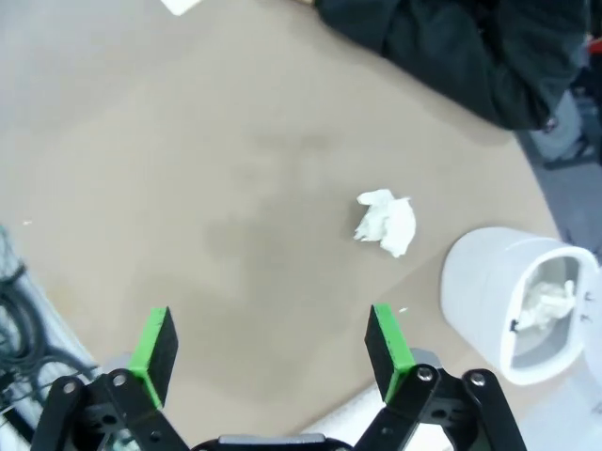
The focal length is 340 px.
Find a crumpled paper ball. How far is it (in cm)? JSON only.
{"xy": [386, 223], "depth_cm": 35.5}
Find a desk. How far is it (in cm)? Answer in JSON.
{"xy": [189, 169], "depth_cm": 34.0}
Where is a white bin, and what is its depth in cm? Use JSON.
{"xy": [489, 283], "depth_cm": 27.5}
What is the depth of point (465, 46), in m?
0.275
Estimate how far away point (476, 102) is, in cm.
31.2
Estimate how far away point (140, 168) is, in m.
0.337
